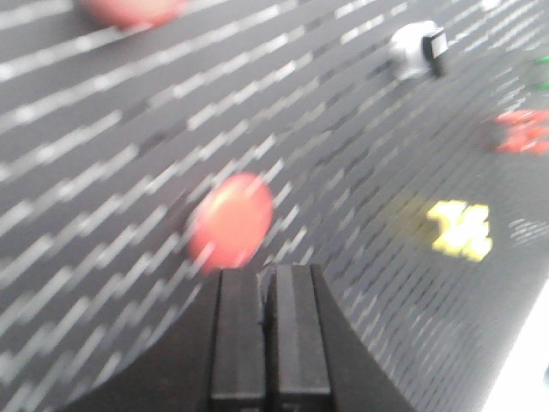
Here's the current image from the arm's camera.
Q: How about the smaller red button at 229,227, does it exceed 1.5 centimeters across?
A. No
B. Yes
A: B.
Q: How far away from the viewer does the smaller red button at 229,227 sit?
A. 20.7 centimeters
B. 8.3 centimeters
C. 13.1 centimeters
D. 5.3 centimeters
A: A.
